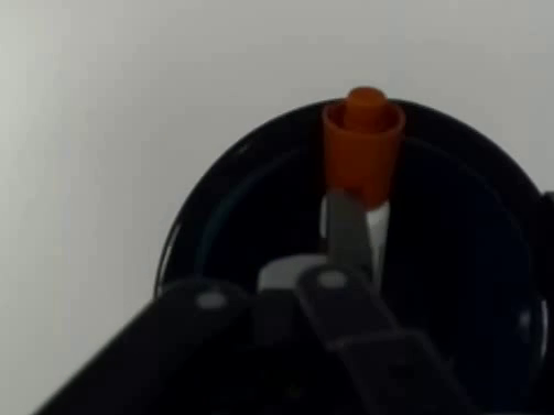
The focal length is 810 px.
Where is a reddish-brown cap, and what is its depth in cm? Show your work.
Pixel: (366, 120)
Edge pixels: (324, 148), (399, 148)
Apparent size = 399 − 324 = 75 px
True size ≈ 1.7 cm
Depth = focal length × true size ÷ apparent size = 810 × 1.7 ÷ 75 = 18.4 cm
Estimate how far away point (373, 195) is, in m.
0.190
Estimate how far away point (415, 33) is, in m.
0.309
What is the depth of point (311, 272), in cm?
12.8
